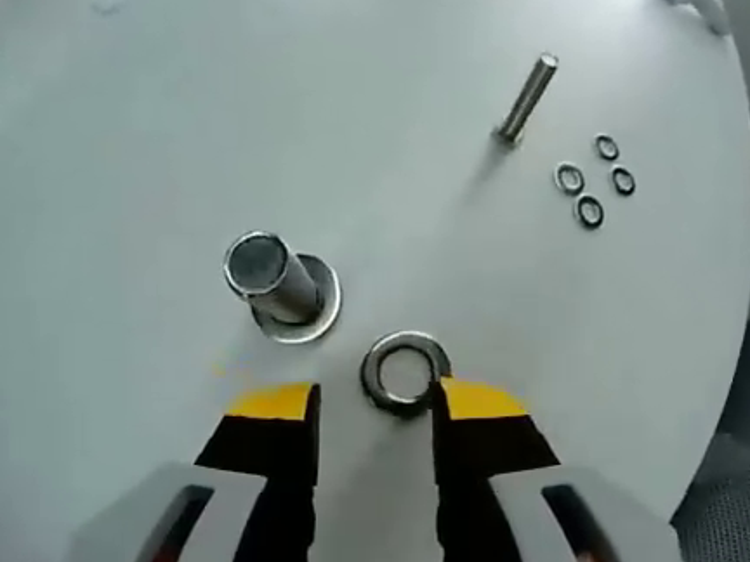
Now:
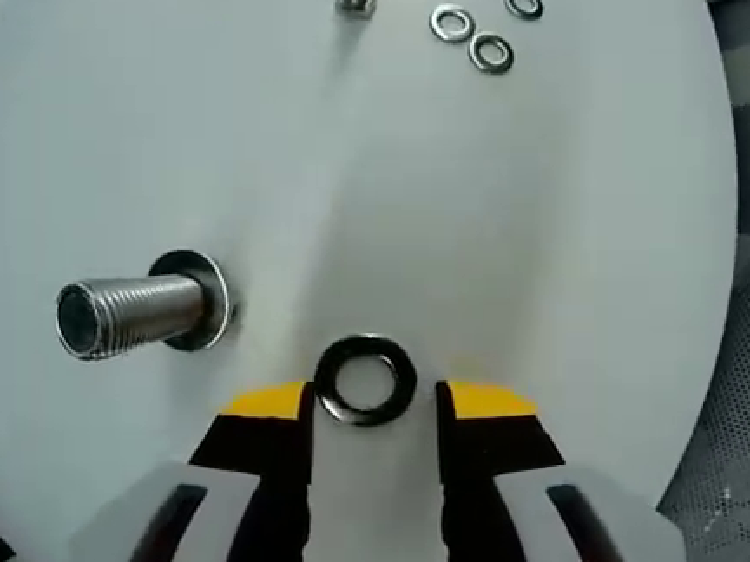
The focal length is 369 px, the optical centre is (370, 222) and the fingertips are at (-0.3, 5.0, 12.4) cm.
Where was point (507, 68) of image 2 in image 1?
[596, 226]
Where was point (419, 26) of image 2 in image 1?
[545, 171]
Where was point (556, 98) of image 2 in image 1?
[621, 260]
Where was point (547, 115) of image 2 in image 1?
[611, 270]
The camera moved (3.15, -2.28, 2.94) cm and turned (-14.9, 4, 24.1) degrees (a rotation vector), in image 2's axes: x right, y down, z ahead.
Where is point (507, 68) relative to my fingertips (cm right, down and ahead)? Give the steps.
Same point in image 1: (596, 226)
Lens distortion: too large to triangulate
Estimated depth ~ 13.1 cm
Right of the camera ~ 5.5 cm
Down from the camera ~ -6.1 cm
From the fingertips = (right, down, depth) - fingertips = (5.5, -6.1, 13.1) - (-0.3, 5.0, 12.4) = (5.8, -11.1, 0.7) cm
Between the fingers? no
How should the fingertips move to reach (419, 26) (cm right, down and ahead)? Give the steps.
Same point in image 1: (545, 171)
Lens distortion: too large to triangulate
Estimated depth ~ 13.5 cm
Right of the camera ~ 2.0 cm
Down from the camera ~ -8.0 cm
From the fingertips = (right, down, depth) - fingertips = (2.0, -8.0, 13.5) - (-0.3, 5.0, 12.4) = (2.3, -13.0, 1.1) cm
Between the fingers? no
